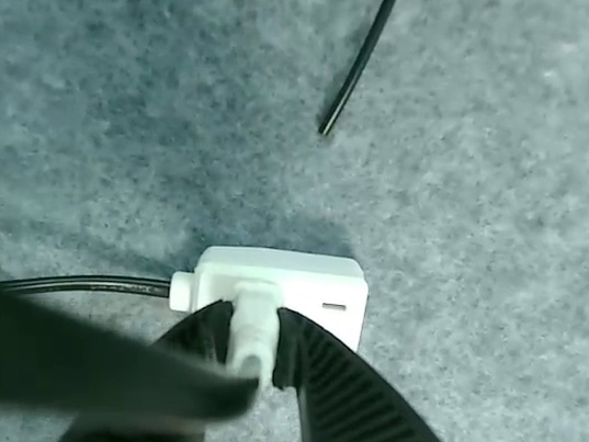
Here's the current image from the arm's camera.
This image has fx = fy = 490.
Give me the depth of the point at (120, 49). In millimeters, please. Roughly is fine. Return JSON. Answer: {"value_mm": 146}
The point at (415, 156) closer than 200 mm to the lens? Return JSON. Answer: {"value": true}
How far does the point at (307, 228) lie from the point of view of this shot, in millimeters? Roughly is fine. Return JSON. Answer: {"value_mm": 164}
